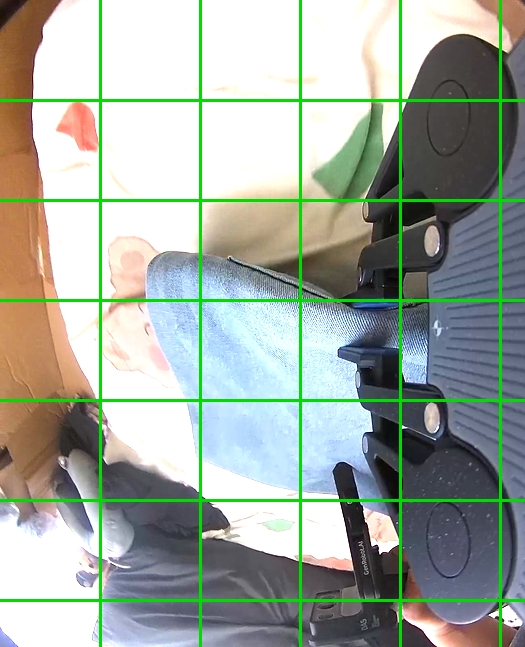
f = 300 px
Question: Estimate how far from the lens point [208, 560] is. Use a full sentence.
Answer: In this image, the depth of point [208, 560] is roughly 54 cm.

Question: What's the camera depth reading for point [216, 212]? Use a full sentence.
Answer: Point [216, 212] has a depth from the camera of 23 cm.

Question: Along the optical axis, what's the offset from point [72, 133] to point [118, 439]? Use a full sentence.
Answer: The difference in camera distance, point [118, 439] minus point [72, 133], is 25 cm.

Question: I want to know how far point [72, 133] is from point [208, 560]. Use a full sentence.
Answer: A straight line from point [72, 133] to point [208, 560] would be 82 cm long.

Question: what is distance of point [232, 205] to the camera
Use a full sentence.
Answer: The distance between the lens and point [232, 205] is 22 cm.

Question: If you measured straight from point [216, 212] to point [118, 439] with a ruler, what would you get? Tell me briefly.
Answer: Straight-line distance, point [216, 212] to point [118, 439]: 45 cm.

